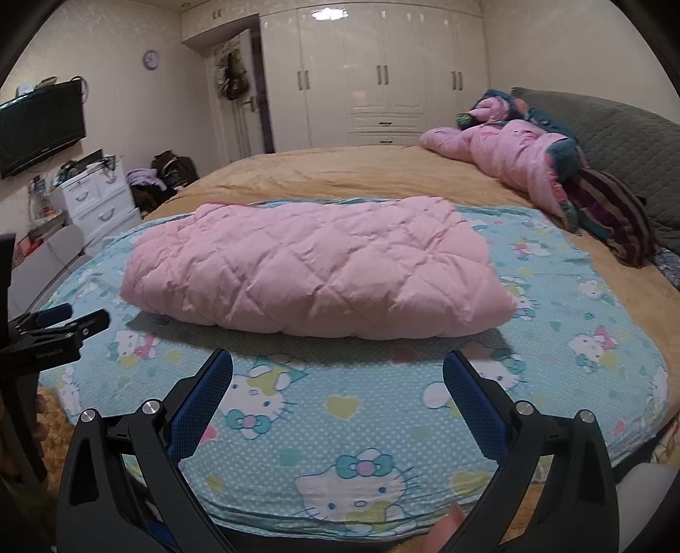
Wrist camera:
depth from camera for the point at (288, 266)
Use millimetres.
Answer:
286mm
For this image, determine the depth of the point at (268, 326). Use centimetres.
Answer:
29cm
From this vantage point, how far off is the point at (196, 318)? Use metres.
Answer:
0.30m
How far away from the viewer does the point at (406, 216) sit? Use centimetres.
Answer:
38cm
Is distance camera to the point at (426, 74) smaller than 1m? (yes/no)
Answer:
No
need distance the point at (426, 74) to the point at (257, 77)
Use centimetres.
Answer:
177cm
